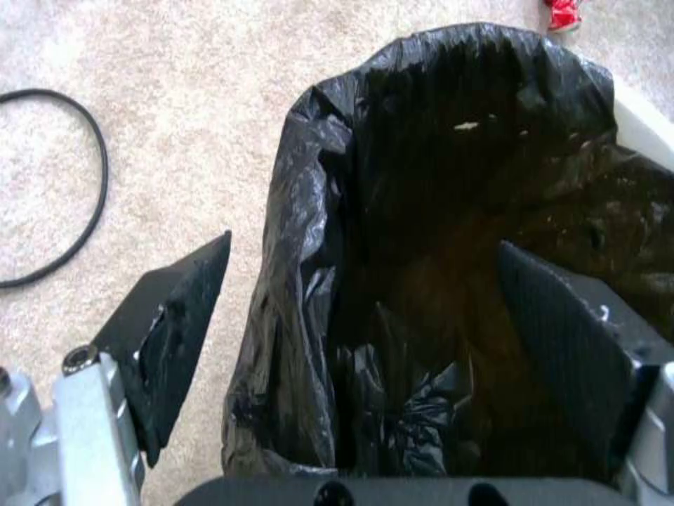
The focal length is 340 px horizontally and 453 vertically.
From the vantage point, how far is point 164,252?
15.93 inches

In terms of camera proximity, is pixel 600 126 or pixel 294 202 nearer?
pixel 294 202

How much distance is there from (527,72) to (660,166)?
0.270 ft

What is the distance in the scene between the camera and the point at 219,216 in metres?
0.430

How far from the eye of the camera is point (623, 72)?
666 mm

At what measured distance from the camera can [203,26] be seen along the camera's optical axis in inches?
20.49

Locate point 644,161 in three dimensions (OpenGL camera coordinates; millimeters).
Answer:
(176, 39, -193)

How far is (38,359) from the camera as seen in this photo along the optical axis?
0.352 metres

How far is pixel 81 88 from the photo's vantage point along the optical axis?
455 mm

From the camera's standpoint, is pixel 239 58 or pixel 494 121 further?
pixel 239 58

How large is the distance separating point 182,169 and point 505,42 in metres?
0.387

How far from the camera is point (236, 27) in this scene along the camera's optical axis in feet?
1.740

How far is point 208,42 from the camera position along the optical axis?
1.682 ft

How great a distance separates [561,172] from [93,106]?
53.0 centimetres

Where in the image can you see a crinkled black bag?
[421,140]

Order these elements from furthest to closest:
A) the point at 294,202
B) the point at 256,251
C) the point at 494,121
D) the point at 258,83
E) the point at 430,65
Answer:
the point at 258,83
the point at 256,251
the point at 494,121
the point at 430,65
the point at 294,202

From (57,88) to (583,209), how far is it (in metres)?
0.589

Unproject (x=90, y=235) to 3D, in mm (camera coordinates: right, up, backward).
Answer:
(-287, 15, -397)
